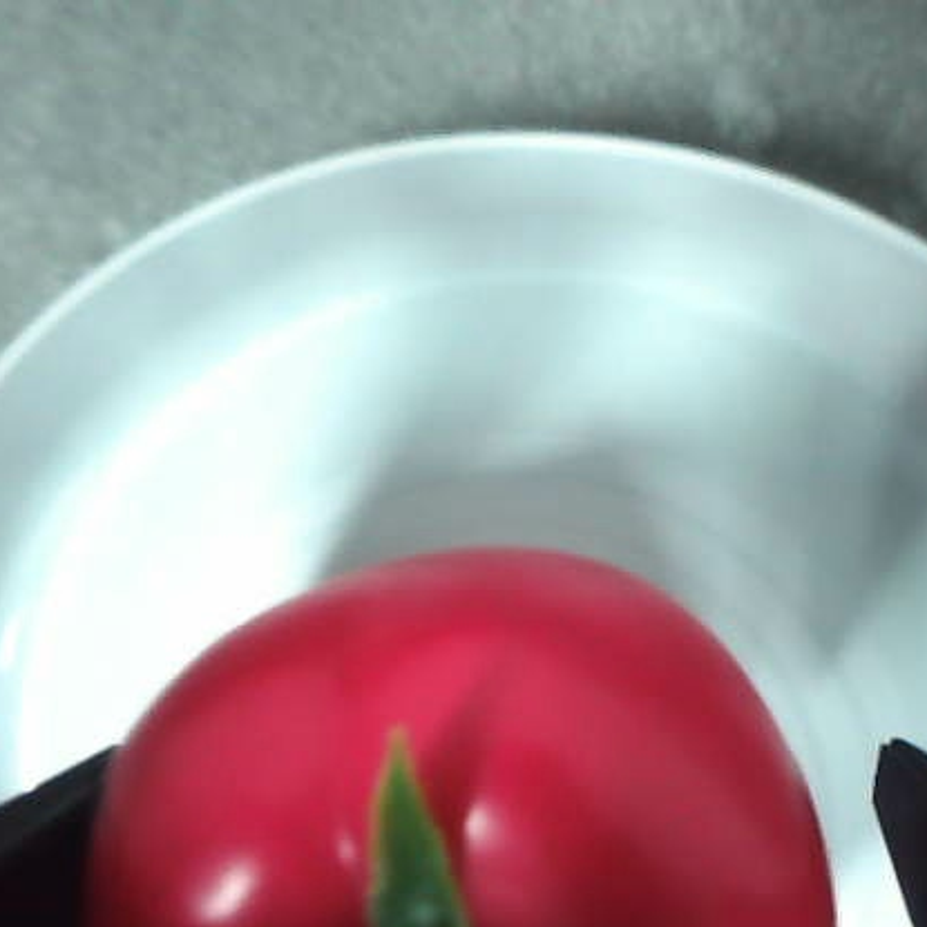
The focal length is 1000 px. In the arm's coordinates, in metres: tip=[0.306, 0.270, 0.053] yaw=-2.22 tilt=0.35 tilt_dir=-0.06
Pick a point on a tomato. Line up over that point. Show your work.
Tomato: at (463, 785)
Going straight down, the gripper lands at: (513, 774)
Gap right in the picture ≈ 0.004 m
Gap up in the picture ≈ 0.014 m
Picture right, in the arm's axes = (cos(yaw), sin(yaw)) = (cos(-2.22), sin(-2.22)) = (-0.605, -0.797)
Picture up, in the arm's axes = (-sin(yaw), cos(yaw)) = (0.797, -0.605)
Move = gap right × picture right + gap up × picture up = 0.004 × (-0.605, -0.797) + 0.014 × (0.797, -0.605) = (0.009, -0.012) m
Goal = tip + move = (0.306, 0.270) + (0.009, -0.012) = (0.315, 0.258) m
Length of the move = √(0.009² + (-0.012)²) = 0.015 m
Lined up already (within 0.02 m)? 0.015 < 0.02, so yes
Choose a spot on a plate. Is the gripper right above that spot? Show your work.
Plate: at (445, 291)
Going straight down, the gripper lands at: (513, 774)
Gap right in the picture ≈ -0.013 m
Gap up in the picture ≈ 0.060 m
Picture right, in the arm's axes = (cos(yaw), sin(yaw)) = (cos(-2.22), sin(-2.22)) = (-0.605, -0.797)
Picture up, in the arm's axes = (-sin(yaw), cos(yaw)) = (0.797, -0.605)
Move = gap right × picture right + gap up × picture up = -0.013 × (-0.605, -0.797) + 0.060 × (0.797, -0.605) = (0.056, -0.026) m
Goal = tip + move = (0.306, 0.270) + (0.056, -0.026) = (0.362, 0.244) m
Length of the move = √(0.056² + (-0.026)²) = 0.062 m
Lined up (within 0.02 m)? 0.062 ≥ 0.02, so no
